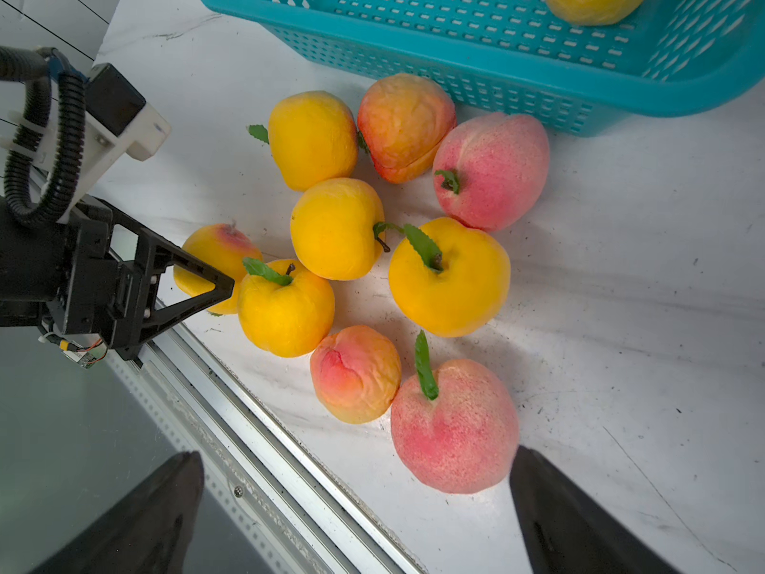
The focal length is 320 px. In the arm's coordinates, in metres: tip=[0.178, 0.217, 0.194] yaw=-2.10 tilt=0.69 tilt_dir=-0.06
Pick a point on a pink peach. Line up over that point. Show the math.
Pink peach: pixel (454, 427)
Going straight down, the gripper lands at: (423, 397)
Error right in the picture ≈ 0.020 m
Error up in the picture ≈ -0.012 m
Picture right, in the arm's axes = (cos(yaw), sin(yaw)) = (cos(-2.10), sin(-2.10)) = (-0.505, -0.863)
Picture up, in the arm's axes = (-sin(yaw), cos(yaw)) = (0.863, -0.505)
Move = error right × picture right + error up × picture up = 0.020 × (-0.505, -0.863) + (-0.012) × (0.863, -0.505) = (-0.020, -0.011) m
New position = tip + move = (0.178, 0.217) + (-0.020, -0.011) = (0.158, 0.206) m
Length of the move = √((-0.020)² + (-0.011)²) = 0.023 m
Lined up before the move (within 0.02 m)? 0.023 ≥ 0.02, so no
